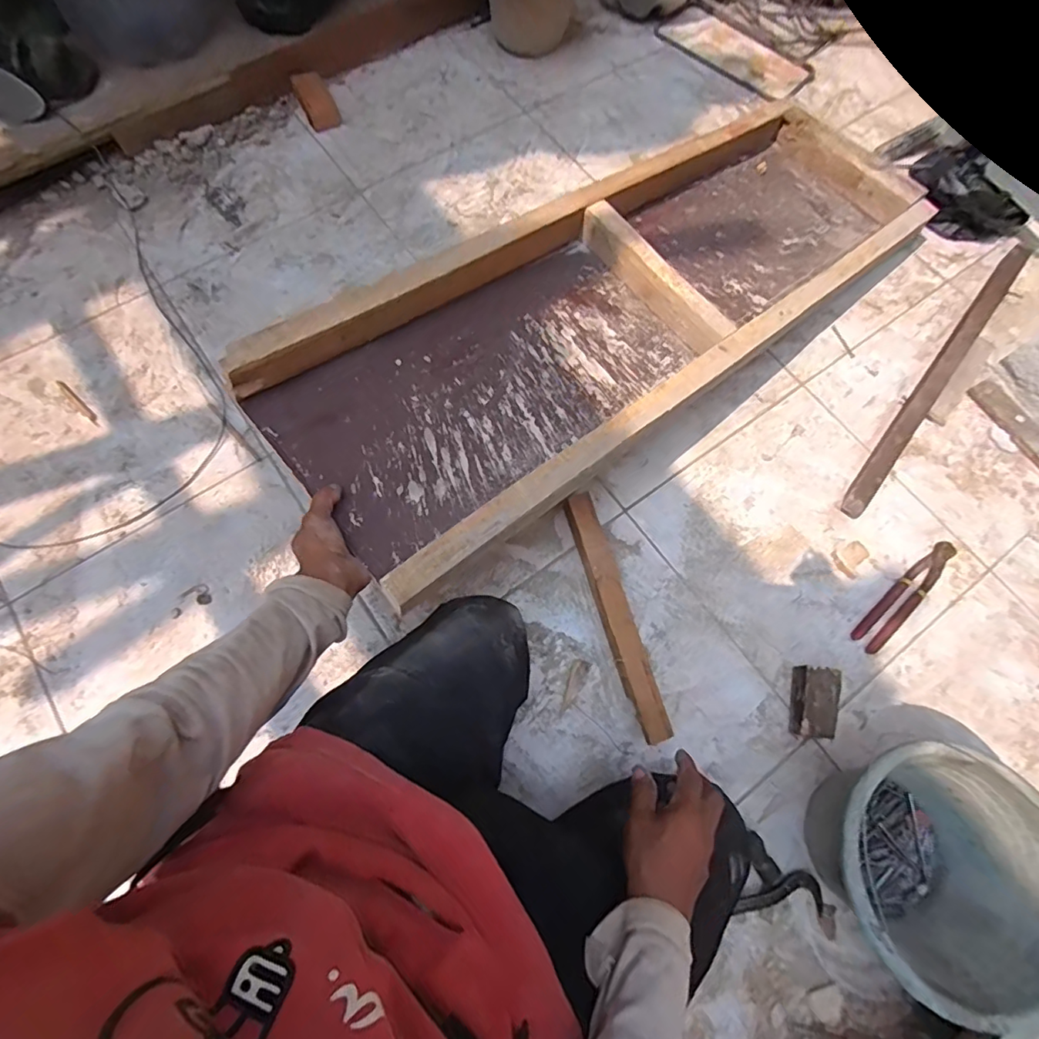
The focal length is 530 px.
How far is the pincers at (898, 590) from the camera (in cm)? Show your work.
Edge pixels: (955, 547), (865, 649)
True size ≈ 20.3 cm
Size in pixels = sqrt((955 - 865)^2 + (649 - 547)^2) = 136 px
Distance from the camera = focal length * true size / size in pixels = 530 * 20.3 / 136 = 79.1 cm
